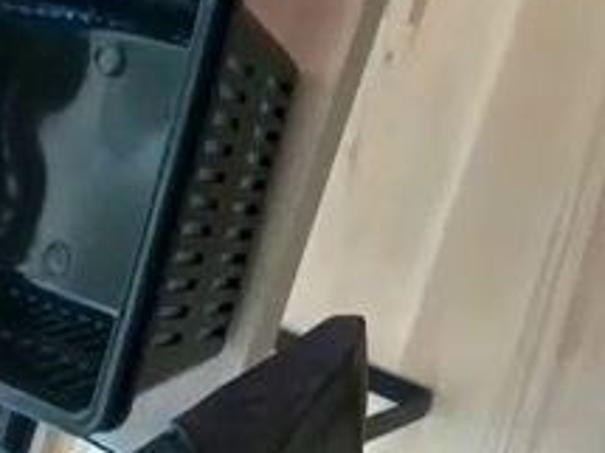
| point <237, 268> camera range | 25.9 centimeters. |
| point <538, 443> z-depth | 36.6 centimeters. |
| dist point <538, 443> to point <209, 37> | 23.2 centimeters. |
